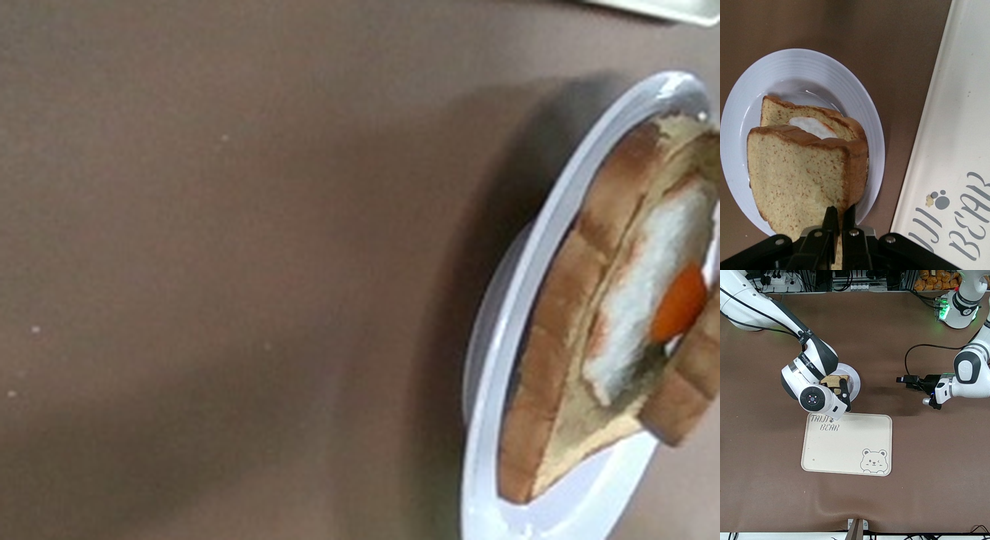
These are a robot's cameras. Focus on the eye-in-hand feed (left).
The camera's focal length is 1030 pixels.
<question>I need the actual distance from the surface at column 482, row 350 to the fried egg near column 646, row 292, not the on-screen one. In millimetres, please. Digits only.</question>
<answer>69</answer>
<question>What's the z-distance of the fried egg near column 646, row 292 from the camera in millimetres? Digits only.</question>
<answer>368</answer>
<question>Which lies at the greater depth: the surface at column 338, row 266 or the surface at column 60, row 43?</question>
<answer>surface at column 338, row 266</answer>
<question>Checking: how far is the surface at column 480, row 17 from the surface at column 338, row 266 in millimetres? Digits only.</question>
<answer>91</answer>
